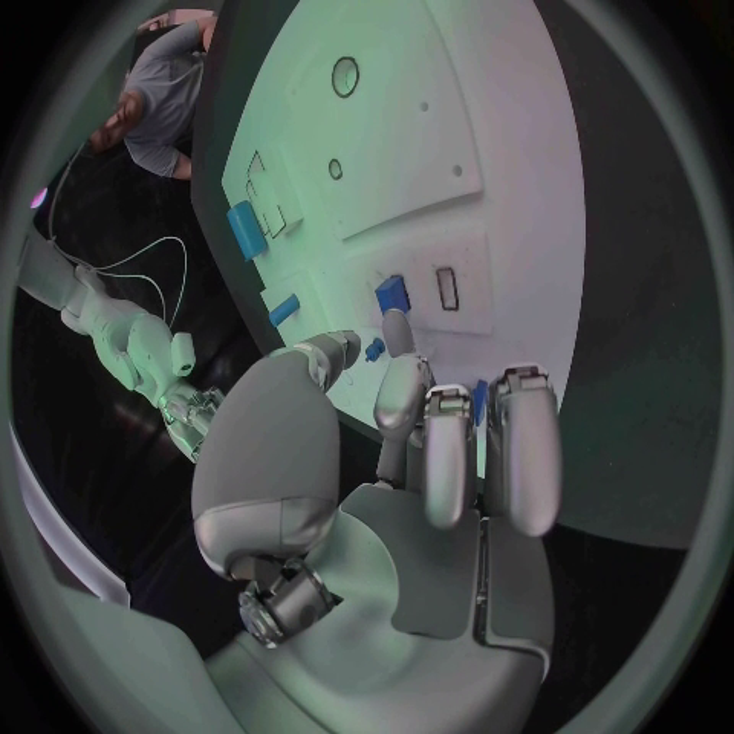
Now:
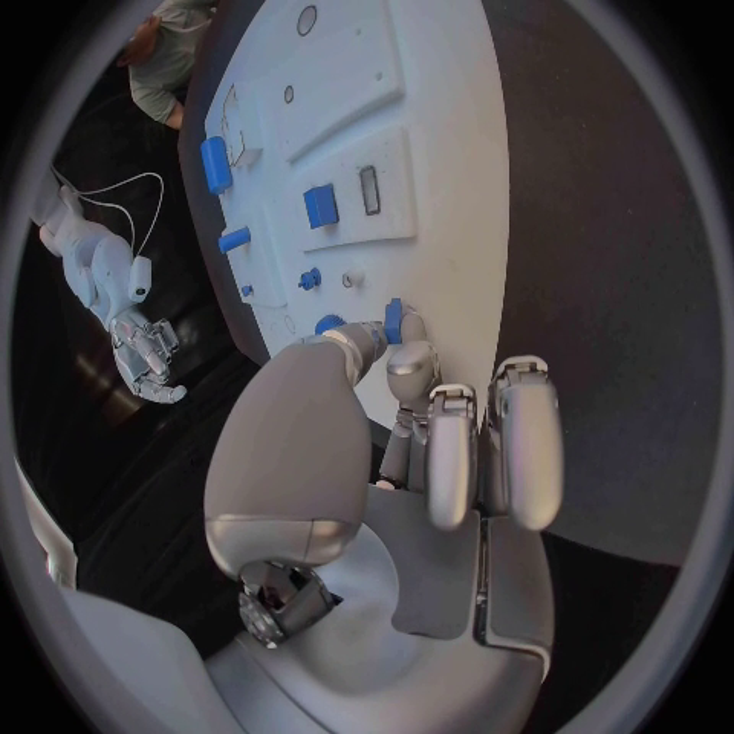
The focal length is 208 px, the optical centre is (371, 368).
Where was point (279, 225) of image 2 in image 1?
[332, 296]
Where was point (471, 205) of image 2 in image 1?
[546, 309]
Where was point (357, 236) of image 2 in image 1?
[431, 325]
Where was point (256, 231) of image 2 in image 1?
[304, 298]
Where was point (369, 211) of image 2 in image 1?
[446, 307]
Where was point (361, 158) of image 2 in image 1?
[437, 257]
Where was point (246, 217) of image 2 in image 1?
[291, 284]
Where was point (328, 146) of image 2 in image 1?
[391, 230]
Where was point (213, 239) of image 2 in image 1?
[247, 292]
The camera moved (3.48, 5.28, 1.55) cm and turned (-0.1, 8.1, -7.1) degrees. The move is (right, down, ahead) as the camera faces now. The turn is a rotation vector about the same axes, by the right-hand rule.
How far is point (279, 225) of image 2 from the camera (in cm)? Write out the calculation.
Match in image 1: (332, 296)
Lens distortion: too large to triangulate
Depth by eye ≈ 18.4 cm
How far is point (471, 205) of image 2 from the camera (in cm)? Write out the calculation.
Match in image 1: (546, 309)
Lens distortion: too large to triangulate
Depth by eye ≈ 8.9 cm
